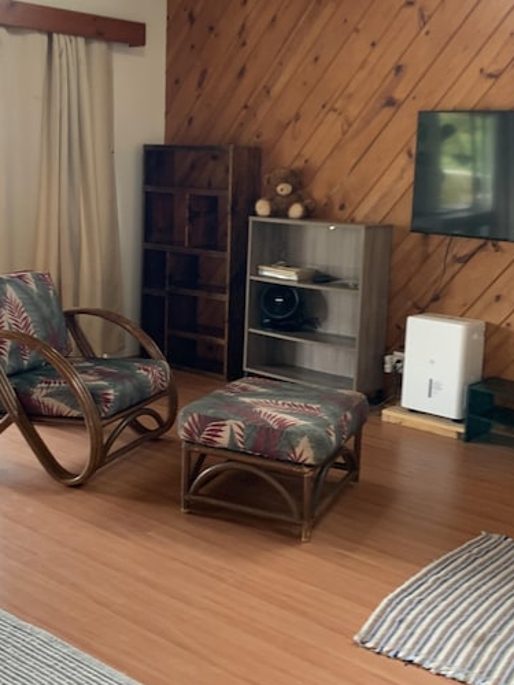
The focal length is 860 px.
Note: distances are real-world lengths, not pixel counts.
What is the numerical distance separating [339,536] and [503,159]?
2.15m

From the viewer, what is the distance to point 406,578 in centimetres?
290

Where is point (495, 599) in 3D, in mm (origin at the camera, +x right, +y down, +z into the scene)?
(735, 792, 2792)

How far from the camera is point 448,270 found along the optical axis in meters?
4.69

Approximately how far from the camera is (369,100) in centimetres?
481

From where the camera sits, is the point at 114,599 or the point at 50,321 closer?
the point at 114,599

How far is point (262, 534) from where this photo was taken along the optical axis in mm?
3163

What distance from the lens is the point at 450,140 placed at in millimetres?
4447

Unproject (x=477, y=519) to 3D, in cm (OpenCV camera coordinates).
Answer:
(85, 68, 344)

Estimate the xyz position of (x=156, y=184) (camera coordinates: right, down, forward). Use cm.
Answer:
(-66, -105, 559)

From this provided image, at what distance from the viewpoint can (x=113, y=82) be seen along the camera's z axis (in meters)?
5.29

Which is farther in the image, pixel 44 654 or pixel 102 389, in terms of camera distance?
pixel 102 389

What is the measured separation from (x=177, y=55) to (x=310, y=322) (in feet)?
6.72

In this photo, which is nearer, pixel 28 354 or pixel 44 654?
pixel 44 654

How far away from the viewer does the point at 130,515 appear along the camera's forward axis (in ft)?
10.7

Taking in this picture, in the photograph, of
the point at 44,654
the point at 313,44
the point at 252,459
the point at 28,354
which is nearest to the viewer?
the point at 44,654

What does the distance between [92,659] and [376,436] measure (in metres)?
2.34

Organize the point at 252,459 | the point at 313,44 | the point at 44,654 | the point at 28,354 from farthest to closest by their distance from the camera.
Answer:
the point at 313,44
the point at 28,354
the point at 252,459
the point at 44,654

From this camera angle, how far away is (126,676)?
228cm

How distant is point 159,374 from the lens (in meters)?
3.90

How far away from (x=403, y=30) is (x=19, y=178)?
7.60 ft

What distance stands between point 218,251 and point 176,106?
119cm

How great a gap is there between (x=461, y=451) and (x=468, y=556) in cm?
122
